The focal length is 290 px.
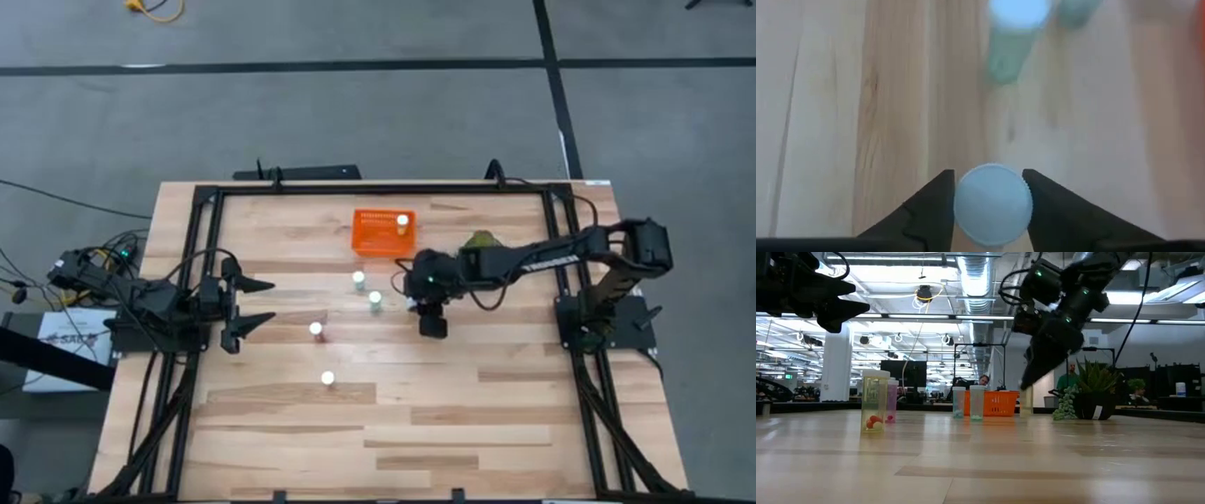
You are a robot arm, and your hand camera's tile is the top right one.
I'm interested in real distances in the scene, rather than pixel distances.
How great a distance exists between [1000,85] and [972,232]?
4.39 inches

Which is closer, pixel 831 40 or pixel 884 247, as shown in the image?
pixel 884 247

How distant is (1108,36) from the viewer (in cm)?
19.6

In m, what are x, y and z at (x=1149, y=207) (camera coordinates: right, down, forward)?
(0.097, 0.047, 0.170)

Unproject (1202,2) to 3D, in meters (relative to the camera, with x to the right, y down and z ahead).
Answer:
(0.134, -0.075, 0.184)

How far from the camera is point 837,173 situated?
0.166 m

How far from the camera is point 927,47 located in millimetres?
189

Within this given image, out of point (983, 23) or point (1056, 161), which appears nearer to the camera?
point (1056, 161)

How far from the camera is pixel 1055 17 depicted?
0.198 m

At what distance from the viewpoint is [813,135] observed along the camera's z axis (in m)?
0.171

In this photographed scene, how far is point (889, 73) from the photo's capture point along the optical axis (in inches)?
7.21

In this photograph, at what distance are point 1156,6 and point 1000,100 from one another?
0.128 m

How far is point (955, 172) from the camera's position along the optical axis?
169 mm

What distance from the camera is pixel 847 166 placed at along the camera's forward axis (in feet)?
0.548

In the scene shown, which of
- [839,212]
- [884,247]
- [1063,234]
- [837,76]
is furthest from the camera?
[837,76]

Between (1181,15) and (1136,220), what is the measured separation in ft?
0.462

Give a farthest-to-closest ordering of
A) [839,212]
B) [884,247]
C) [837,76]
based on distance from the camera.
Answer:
[837,76]
[839,212]
[884,247]

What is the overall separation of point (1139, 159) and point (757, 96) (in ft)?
0.798

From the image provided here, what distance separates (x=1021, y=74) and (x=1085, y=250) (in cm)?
13.9

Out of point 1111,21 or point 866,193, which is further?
point 1111,21

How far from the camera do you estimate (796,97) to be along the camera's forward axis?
6.94 inches

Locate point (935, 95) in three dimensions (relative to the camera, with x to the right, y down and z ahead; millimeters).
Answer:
(-29, -19, 181)

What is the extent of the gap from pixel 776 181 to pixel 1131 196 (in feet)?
0.691
